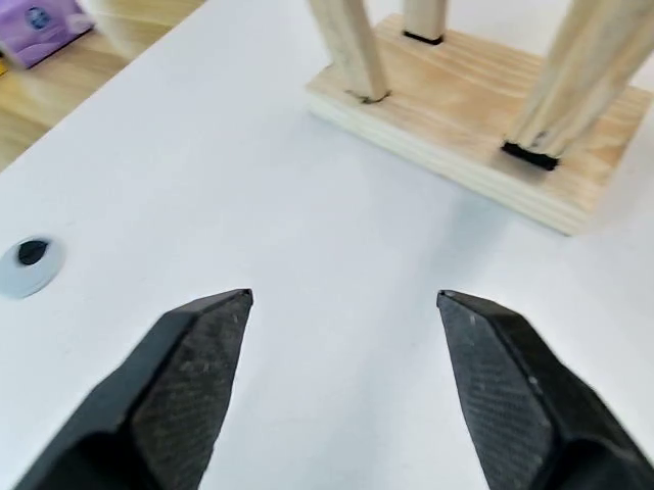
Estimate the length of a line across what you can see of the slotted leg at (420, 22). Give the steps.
Physical span ≈ 3.5 cm
Endpoints: (405, 22), (445, 22)
Apparent span = 445 - 405 = 40 px
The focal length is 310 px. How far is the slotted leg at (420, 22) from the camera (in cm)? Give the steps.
Distance from the camera = focal length × physical span / apparent span = 310 × 3.5 / 40 = 27.1 cm
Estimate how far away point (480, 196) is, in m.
0.24
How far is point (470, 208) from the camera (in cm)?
23.2
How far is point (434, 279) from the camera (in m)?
0.21
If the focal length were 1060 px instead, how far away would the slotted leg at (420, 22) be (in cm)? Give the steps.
Distance from the camera = focal length × physical span / apparent span = 1060 × 3.5 / 40 = 92.8 cm
